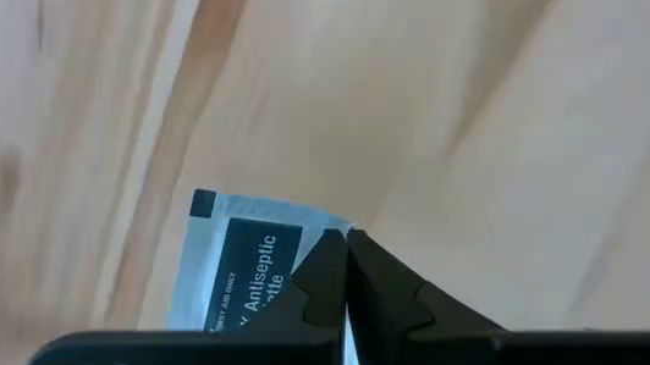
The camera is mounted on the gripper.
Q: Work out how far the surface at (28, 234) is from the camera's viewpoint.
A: 144 millimetres
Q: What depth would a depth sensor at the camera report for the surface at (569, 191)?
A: 149 millimetres
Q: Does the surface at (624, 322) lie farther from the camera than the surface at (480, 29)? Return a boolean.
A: true
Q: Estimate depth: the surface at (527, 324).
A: 158 millimetres
